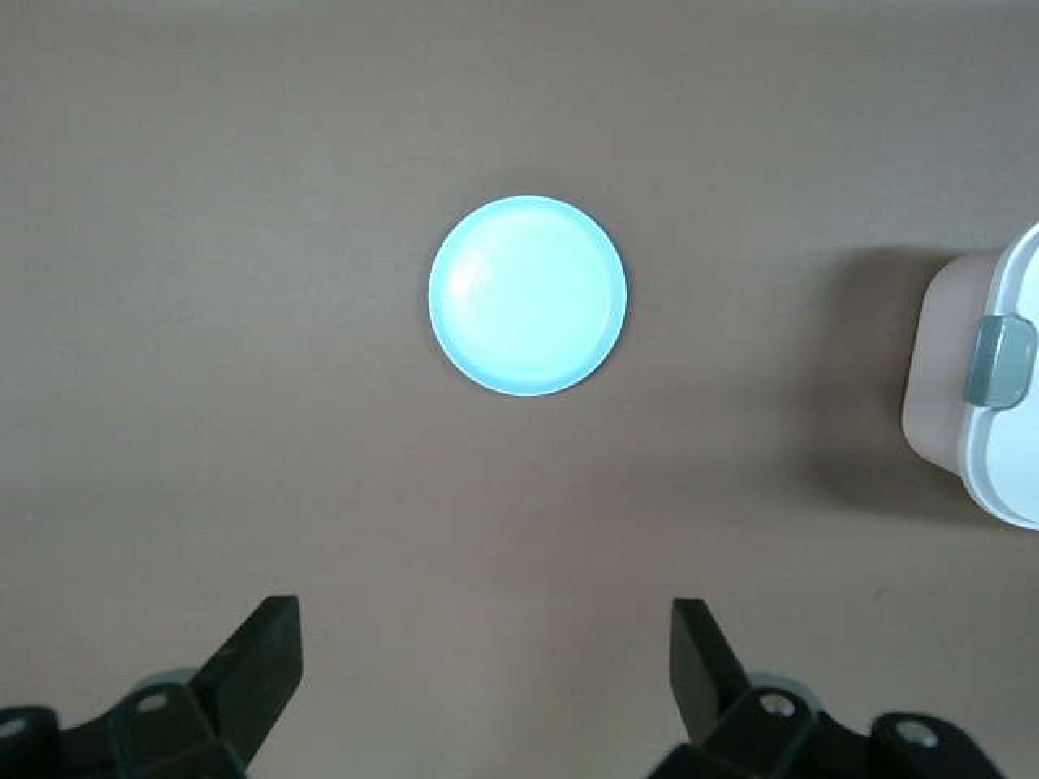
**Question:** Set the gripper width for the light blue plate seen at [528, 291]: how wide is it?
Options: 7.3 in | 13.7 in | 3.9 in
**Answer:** 7.3 in

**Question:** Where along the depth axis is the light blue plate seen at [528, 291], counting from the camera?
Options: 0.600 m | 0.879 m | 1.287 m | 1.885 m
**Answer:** 0.600 m

